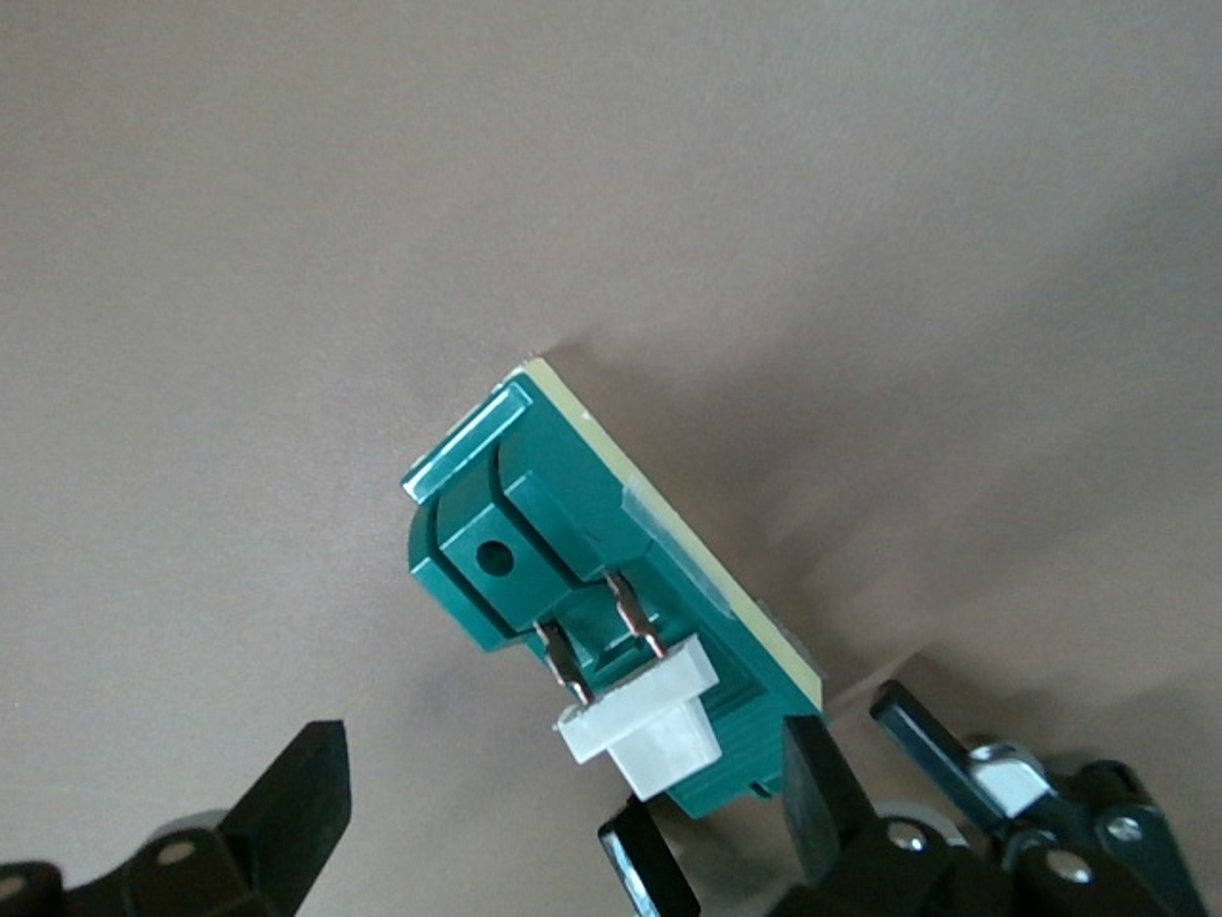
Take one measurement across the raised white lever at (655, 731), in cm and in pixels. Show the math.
Actual size ≈ 2.5 cm
Endpoints: (626, 681), (682, 776)
Size in pixels = √((682 − 626)² + (776 − 681)²) = 110 px
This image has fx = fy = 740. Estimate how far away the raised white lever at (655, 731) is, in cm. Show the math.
Depth = focal length × actual size ÷ size in pixels = 740 × 2.5 ÷ 110 = 16.8 cm
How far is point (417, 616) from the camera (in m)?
0.23
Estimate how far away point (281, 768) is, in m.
0.13
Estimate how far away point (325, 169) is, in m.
0.19
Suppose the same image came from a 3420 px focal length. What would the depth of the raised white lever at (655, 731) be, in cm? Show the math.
Depth = focal length × actual size ÷ size in pixels = 3420 × 2.5 ÷ 110 = 77.7 cm
